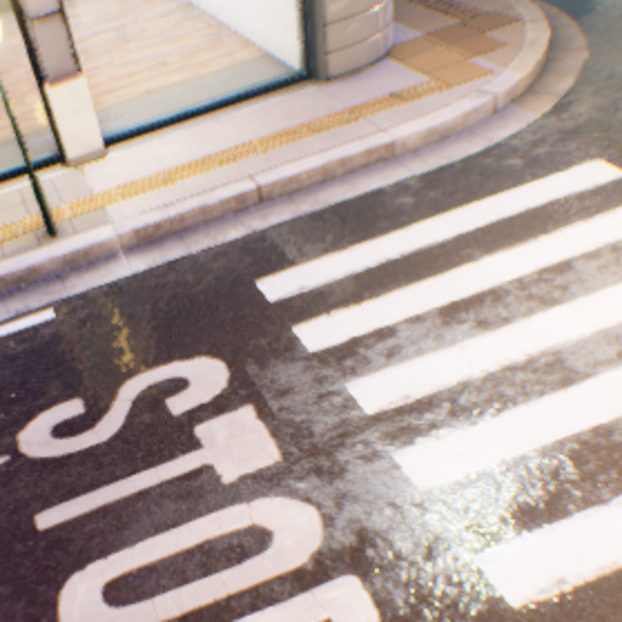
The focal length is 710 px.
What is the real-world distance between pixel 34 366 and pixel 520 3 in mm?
7405

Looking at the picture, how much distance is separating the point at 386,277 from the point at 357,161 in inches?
69.2

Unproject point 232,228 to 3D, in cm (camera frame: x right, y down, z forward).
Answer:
(-75, -71, 673)

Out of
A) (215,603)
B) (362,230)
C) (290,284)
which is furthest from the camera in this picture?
(362,230)

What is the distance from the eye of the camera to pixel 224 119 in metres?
8.23

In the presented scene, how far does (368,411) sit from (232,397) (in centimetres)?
92

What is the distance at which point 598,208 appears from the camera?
6398 millimetres

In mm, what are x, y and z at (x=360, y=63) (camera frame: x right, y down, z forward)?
(429, -2592, 8662)

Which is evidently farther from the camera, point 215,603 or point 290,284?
point 290,284

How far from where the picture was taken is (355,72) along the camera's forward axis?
8.68 meters

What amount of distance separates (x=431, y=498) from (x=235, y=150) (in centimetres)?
458

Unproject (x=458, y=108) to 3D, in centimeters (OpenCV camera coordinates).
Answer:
(131, -184, 770)

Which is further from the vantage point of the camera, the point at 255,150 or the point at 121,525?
the point at 255,150

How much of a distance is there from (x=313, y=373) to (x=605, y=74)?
5147 mm

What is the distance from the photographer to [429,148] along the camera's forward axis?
296 inches

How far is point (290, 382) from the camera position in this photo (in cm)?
498

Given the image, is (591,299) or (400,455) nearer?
(400,455)

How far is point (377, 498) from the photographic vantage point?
4.12 m

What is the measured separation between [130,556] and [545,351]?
2.99 metres

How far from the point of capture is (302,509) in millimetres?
4077

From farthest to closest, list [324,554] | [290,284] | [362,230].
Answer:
1. [362,230]
2. [290,284]
3. [324,554]

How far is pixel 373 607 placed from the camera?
3.54 metres

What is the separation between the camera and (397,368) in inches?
198
